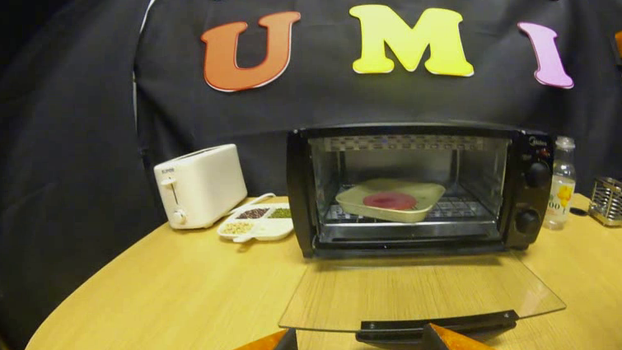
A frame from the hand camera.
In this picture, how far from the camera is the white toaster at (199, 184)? From the viewpoint of this photo, the white toaster at (199, 184) is 19.2 inches away.
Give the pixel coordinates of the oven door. (418, 290)
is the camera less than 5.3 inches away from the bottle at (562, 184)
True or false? False
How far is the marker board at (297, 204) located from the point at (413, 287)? I don't see the marker board anywhere in the frame.
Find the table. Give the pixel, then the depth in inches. (166, 307), 10.3 inches
